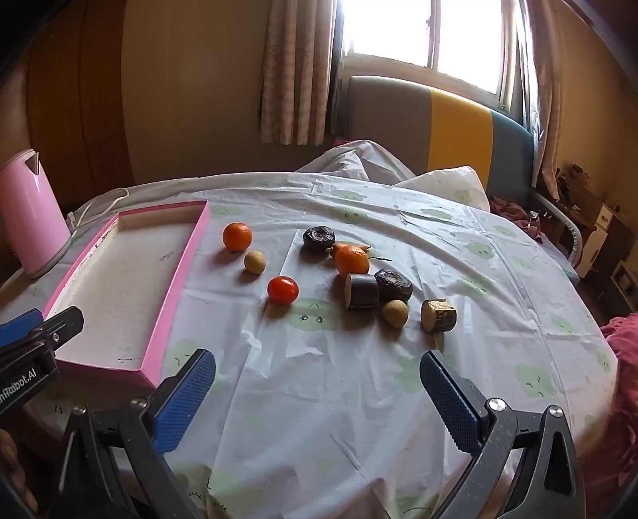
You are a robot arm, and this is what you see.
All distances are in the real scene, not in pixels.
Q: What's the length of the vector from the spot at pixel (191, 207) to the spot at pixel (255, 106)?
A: Just about 105.5 cm.
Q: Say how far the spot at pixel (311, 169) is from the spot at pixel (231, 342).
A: ~72.9 cm
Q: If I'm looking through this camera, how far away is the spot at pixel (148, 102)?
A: 97.5 cm, roughly.
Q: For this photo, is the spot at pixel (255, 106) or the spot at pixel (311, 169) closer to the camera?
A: The spot at pixel (311, 169) is in front.
